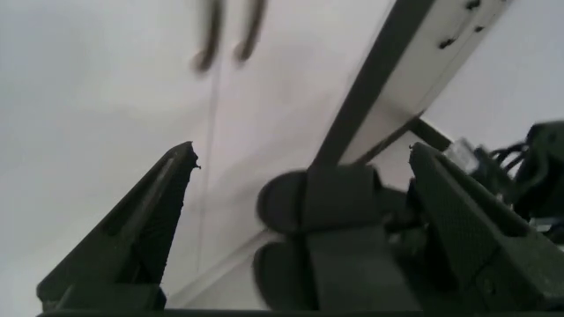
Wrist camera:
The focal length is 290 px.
- i need the depth for pixel [462, 122]
- Depth: 1116 mm.
- How far back from the lens is pixel [482, 131]?
- 1076 mm.
- Tell me the distance from the camera to pixel [508, 136].
- Depth: 1024 mm.
- What's the depth of pixel [500, 129] in this frame?
- The camera is 1032 mm from pixel [500, 129].
